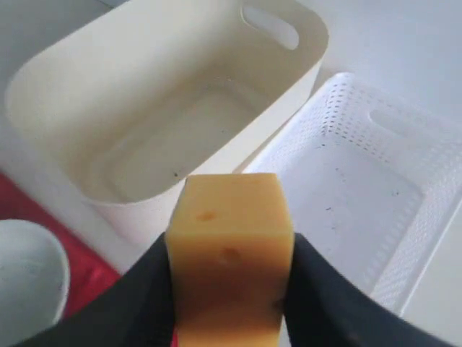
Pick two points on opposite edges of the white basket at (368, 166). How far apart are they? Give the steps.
Actual span ≈ 14.9 cm
Edges: (302, 109), (439, 237)
Apparent span = √((439 - 302)² + (237 - 109)²) = 187 px
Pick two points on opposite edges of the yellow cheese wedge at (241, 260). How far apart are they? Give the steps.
Actual span ≈ 3.2 cm
Edges: (170, 260), (291, 260)
Apparent span = 291 - 170 = 121 px
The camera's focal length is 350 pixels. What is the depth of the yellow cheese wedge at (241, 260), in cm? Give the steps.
Depth = focal length · actual span / apparent span = 350 · 3.2 / 121 = 9.3 cm
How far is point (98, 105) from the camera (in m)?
0.364
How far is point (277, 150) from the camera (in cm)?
30.4
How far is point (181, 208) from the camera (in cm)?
9.9
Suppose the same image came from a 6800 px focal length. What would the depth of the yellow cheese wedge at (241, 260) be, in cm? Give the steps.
Depth = focal length · actual span / apparent span = 6800 · 3.2 / 121 = 179.8 cm
